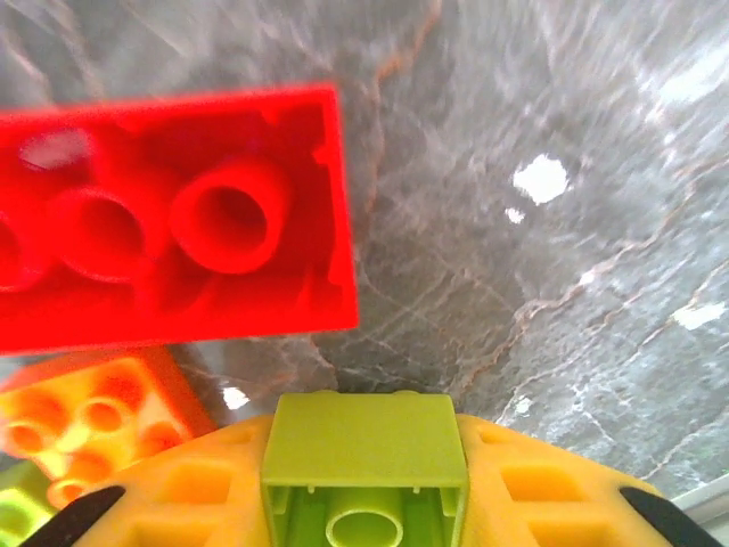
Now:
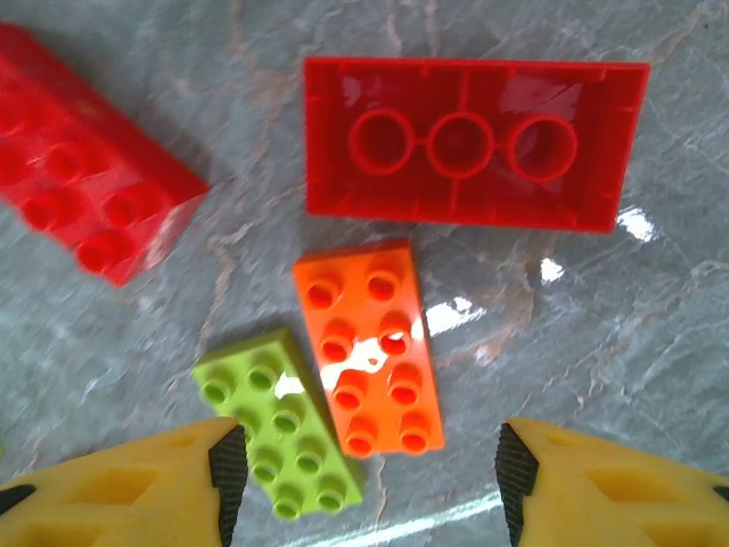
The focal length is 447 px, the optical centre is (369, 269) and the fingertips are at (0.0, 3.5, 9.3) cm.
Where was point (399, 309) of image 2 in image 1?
[140, 430]
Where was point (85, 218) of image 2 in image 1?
out of view
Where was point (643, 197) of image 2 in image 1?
[433, 237]
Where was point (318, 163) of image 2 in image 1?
out of view
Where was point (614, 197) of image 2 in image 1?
[342, 284]
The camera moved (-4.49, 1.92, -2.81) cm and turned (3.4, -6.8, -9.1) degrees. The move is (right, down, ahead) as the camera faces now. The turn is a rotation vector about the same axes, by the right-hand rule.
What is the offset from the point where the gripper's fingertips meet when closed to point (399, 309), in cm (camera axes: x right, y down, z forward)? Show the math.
Match in image 1: (140, 430)
Lens distortion: small
With the camera's turn undone = (140, 430) rotated by (-3.4, 6.8, 9.1) degrees = (176, 418)
Disparity in x = 176 − 399 = -223 px
Pixels from centre = 176 − 369 = -193 px
Depth = (focal length × move right − pixels from centre × move ahead) / disparity = (447 × (-4.49) − (-193) × (-2.81)) / (-223) = (-2007.03 − 542.33) / (-223) = -2549.36 / (-223) = 11.4 cm
Right of the camera = (x − centre x) × depth / focal length = (399 − 369) × 11.4 / 447 = 0.8 cm
Down from the camera = (y − centre y) × depth / focal length = (309 − 269) × 11.4 / 447 = 1.0 cm
Offset = (right, down, depth) − fingertips = (0.8, 1.0, 11.4) − (0.0, 3.5, 9.3) = (0.8, -2.5, 2.1) cm
Between the fingers? no
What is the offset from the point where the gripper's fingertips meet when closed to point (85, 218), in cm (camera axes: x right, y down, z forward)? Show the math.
Match in image 1: out of view, so can't triangulate
Depth by eye ≈ 11.0 cm
Right of the camera = (x − centre x) × depth / focal length = (85 − 369) × 11.0 / 447 = -7.0 cm
Down from the camera = (y − centre y) × depth / focal length = (218 − 269) × 11.0 / 447 = -1.3 cm
Offset = (right, down, depth) − fingertips = (-7.0, -1.3, 11.0) − (0.0, 3.5, 9.3) = (-7.0, -4.8, 1.7) cm
Between the fingers? no
